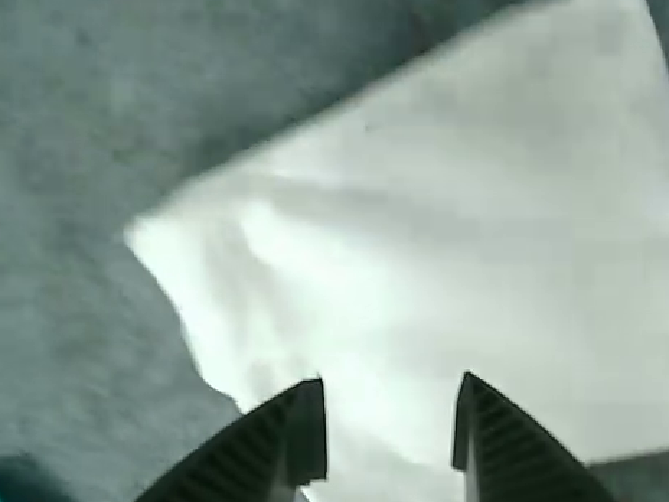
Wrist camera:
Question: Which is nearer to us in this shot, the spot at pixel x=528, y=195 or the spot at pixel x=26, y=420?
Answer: the spot at pixel x=528, y=195

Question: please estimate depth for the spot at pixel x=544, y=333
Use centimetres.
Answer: approximately 20.8 cm

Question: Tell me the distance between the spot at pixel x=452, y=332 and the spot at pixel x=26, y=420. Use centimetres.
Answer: approximately 15.7 cm

